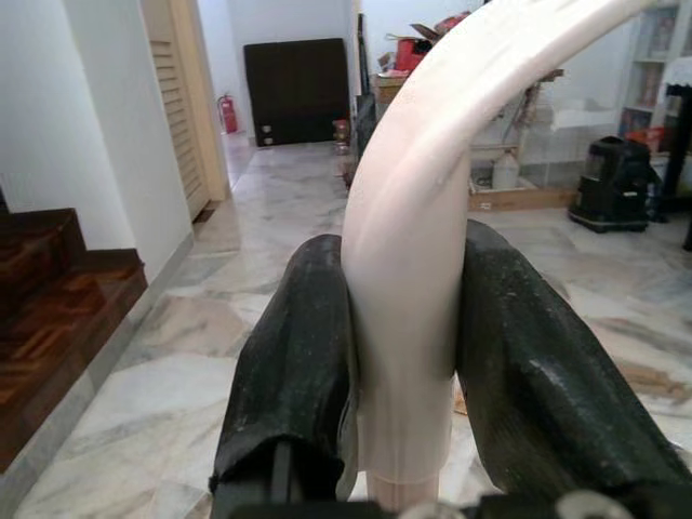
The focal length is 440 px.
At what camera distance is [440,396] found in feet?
0.290

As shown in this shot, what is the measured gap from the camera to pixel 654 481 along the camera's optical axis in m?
0.072

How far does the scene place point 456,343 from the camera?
0.080m

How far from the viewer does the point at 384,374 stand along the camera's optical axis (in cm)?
7.9

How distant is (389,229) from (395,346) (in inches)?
0.87

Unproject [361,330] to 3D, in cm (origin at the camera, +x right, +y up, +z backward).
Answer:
(0.2, -1.4, -7.6)

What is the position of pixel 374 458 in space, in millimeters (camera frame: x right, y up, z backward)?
(6, -44, -92)

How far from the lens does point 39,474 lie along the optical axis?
1031 mm

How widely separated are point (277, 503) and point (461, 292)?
65mm

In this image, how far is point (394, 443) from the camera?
90 millimetres

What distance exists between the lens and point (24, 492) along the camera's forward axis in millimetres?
989

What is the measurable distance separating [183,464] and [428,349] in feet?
3.748

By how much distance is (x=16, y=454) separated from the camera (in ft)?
3.167

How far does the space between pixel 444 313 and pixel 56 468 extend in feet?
4.325

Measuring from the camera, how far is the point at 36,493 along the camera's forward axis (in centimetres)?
100.3

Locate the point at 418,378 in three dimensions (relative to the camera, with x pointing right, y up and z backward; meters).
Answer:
(0.013, -0.023, -0.081)
